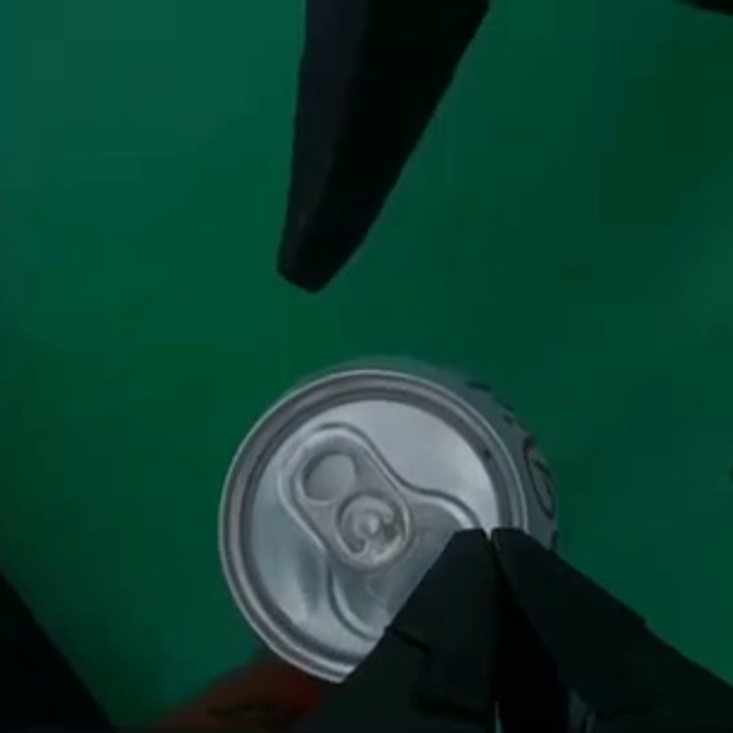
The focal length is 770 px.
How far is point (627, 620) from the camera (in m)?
0.08
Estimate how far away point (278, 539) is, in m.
0.13
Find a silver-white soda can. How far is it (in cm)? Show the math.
Pixel: (357, 523)
Edge pixels: (230, 590), (508, 413)
Size in pixels = √((508 − 230)² + (590 − 413)²) = 330 px
Real size ≈ 5.7 cm
Depth = focal length × real size / size in pixels = 770 × 5.7 / 330 = 13.3 cm
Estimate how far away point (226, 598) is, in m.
0.26
